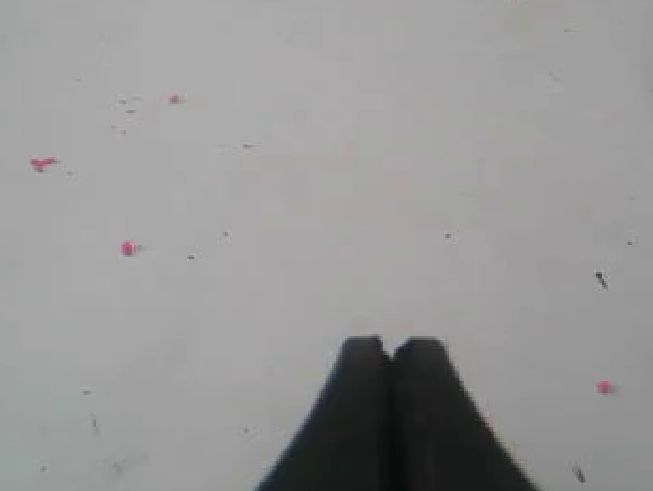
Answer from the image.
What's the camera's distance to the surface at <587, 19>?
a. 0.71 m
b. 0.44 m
b
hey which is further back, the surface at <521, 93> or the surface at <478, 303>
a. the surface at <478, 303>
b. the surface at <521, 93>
b
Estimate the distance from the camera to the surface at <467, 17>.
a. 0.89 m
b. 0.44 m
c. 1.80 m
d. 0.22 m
b
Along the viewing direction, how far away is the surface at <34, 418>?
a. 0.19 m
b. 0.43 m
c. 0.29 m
c
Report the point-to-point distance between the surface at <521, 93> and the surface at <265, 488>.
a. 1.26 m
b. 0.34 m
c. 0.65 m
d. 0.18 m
b
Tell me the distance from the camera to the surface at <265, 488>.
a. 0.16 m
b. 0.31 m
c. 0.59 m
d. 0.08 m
d
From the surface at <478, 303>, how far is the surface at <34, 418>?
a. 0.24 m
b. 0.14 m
b
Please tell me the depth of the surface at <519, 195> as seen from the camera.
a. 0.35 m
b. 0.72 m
a
